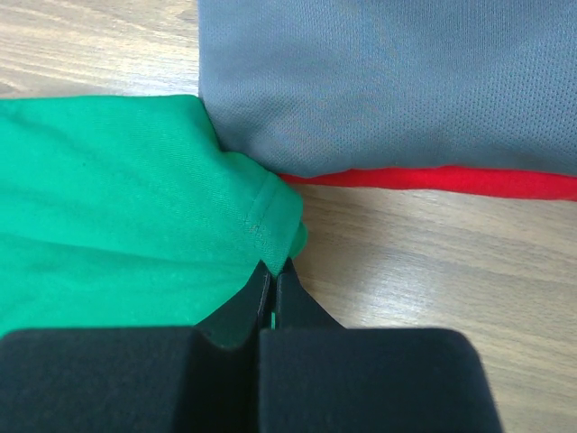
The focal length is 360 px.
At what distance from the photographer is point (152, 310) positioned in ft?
0.818

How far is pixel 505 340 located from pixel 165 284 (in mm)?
216

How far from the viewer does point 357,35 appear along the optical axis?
138 millimetres

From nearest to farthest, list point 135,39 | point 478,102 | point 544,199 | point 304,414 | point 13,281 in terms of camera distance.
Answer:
point 304,414 → point 478,102 → point 544,199 → point 135,39 → point 13,281

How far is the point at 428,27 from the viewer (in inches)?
5.00

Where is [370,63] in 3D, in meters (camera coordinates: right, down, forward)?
(0.031, -0.060, 0.137)

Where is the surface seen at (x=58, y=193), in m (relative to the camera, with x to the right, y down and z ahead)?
(-0.170, -0.018, 0.255)

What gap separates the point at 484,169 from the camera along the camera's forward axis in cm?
16.0

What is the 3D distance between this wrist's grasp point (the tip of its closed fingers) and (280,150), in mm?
53

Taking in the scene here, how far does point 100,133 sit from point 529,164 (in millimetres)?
233

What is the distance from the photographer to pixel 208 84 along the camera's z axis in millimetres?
170

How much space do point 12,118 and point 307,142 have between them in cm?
23.7

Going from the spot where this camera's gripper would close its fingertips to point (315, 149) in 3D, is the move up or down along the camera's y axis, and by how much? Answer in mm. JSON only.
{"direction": "up", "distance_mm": 50}

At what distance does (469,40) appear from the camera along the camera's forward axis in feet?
0.402

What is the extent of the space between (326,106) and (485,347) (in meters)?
0.170

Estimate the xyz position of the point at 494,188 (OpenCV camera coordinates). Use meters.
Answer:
(0.096, -0.014, 0.166)

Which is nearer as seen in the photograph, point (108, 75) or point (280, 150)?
point (280, 150)

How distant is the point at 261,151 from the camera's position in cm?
17.0

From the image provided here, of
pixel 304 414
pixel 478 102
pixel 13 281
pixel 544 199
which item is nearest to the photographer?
pixel 304 414

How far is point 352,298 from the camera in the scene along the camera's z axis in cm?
22.0

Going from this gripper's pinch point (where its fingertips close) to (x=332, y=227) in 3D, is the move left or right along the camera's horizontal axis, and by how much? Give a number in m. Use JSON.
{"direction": "right", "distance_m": 0.031}

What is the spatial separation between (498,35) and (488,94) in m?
0.020

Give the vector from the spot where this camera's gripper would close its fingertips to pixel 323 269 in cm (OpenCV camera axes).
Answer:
(2.6, 1.2, 7.2)

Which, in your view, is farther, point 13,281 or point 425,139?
point 13,281

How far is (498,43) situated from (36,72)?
27.6cm

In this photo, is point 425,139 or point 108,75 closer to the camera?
point 425,139

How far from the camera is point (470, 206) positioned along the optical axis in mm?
197
